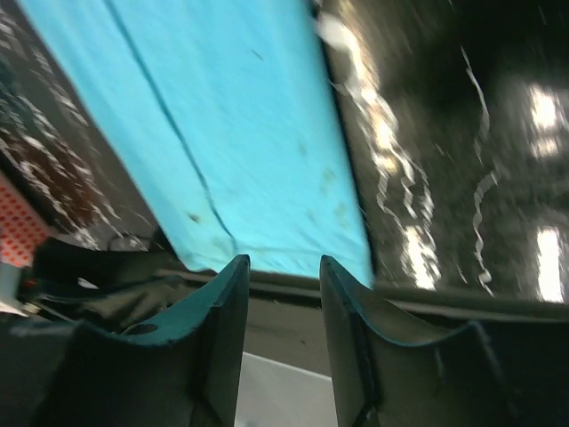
### What's the length of the vector from the surface at (194, 373) to the surface at (70, 272)? Report lengths in cm.
Straight line: 34.1 cm.

### delta depth the surface at (25, 113) vs the surface at (311, 111)? Report lengths in cm.
Just about 17.0 cm.

### Pick the nearer of the surface at (48, 31) and the surface at (92, 153).
the surface at (48, 31)

